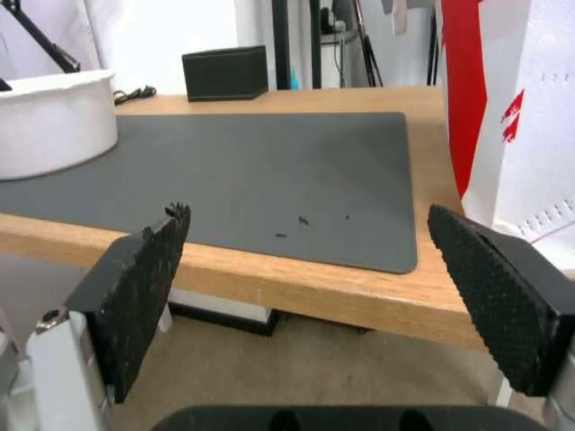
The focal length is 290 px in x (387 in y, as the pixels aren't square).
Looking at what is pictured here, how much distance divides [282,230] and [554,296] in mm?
227

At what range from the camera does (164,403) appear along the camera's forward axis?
1.062 m

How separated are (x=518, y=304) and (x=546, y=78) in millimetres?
157

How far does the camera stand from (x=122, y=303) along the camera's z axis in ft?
0.263

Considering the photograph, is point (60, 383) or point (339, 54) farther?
point (339, 54)

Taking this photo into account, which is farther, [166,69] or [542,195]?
[166,69]

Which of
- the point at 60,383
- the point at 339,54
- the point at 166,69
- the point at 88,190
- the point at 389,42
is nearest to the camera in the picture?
the point at 60,383

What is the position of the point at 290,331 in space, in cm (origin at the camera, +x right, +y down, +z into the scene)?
(0.9, 37.0, 124.4)

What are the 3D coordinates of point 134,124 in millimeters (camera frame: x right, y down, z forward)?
(-357, -159, 673)

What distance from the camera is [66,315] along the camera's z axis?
71 millimetres

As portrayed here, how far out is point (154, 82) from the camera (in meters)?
0.991

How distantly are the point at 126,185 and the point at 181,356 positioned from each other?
95.2cm

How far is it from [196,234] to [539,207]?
284 mm

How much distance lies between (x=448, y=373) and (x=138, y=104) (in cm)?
123.7

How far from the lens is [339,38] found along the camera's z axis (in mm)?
1887

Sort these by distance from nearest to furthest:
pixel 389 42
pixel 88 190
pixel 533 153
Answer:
1. pixel 533 153
2. pixel 88 190
3. pixel 389 42

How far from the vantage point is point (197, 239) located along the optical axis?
0.292m

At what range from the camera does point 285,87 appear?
1.012 metres

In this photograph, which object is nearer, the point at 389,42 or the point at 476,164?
the point at 476,164

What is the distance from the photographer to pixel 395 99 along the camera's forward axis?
653 millimetres

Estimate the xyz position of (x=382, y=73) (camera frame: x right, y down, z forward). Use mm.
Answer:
(905, -1035, 2817)

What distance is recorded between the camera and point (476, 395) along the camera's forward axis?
0.982 meters
